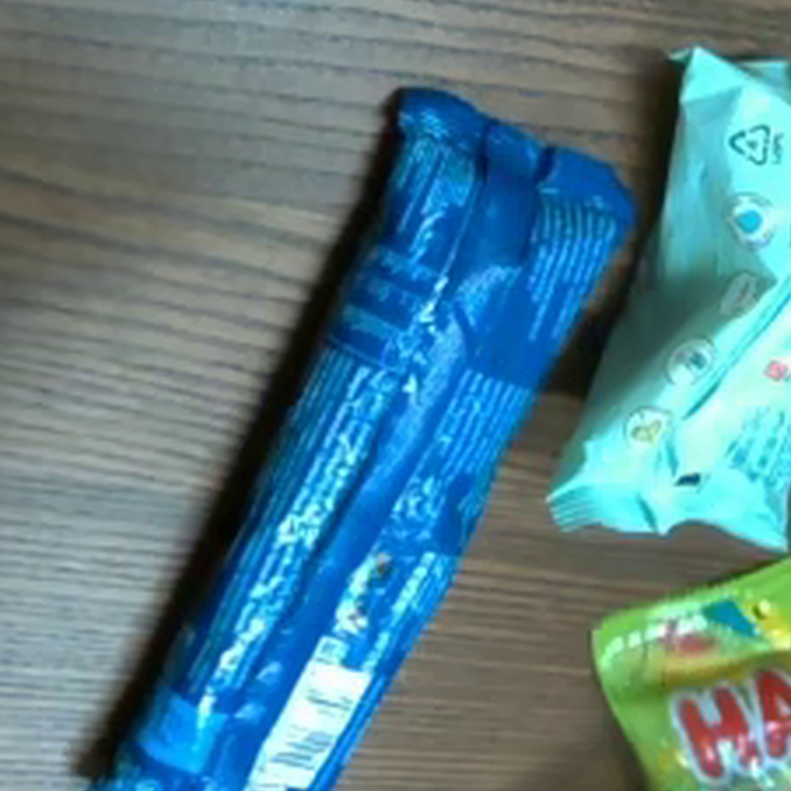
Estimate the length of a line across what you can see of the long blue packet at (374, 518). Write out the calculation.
True span ≈ 5.0 cm
Edges: (267, 469), (455, 555)
Span in the image = √((455 − 267)² + (555 − 469)²) = 207 px
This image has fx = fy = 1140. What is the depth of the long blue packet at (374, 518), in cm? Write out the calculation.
Depth = focal length × true span ÷ span in the image = 1140 × 5.0 ÷ 207 = 27.5 cm
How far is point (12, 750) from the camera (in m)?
0.278
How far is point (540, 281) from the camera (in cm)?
25.8
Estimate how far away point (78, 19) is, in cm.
23.6
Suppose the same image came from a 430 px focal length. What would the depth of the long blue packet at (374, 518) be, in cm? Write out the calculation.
Depth = focal length × true span ÷ span in the image = 430 × 5.0 ÷ 207 = 10.4 cm
